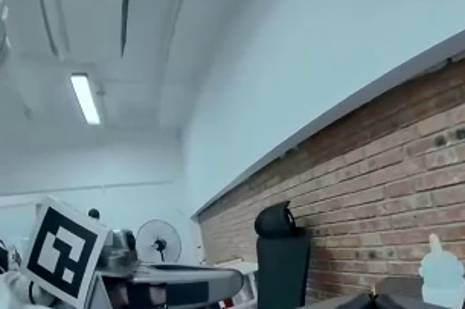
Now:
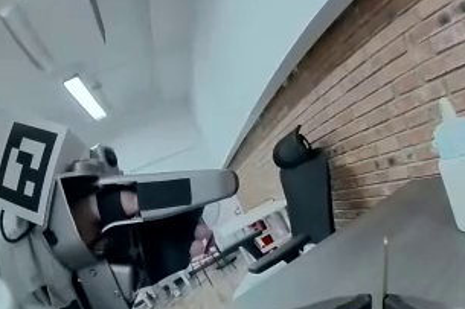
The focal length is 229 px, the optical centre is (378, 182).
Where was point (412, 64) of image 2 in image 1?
[405, 173]
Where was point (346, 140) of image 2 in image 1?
[331, 225]
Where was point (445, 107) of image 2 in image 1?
[433, 240]
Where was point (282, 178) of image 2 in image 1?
[259, 245]
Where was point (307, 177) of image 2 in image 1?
[285, 251]
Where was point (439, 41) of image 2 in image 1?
[433, 159]
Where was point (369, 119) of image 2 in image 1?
[357, 212]
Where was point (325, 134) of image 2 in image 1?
[311, 213]
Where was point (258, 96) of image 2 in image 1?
[254, 161]
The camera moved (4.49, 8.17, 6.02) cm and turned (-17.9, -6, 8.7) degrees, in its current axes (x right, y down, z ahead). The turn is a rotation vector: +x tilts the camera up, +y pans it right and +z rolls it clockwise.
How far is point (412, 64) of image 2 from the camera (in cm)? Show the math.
Same point in image 1: (405, 173)
Lens distortion: too large to triangulate
Depth ≈ 67.2 cm
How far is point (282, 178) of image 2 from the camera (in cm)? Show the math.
Same point in image 1: (259, 245)
Lens distortion: too large to triangulate
Depth ≈ 131.4 cm
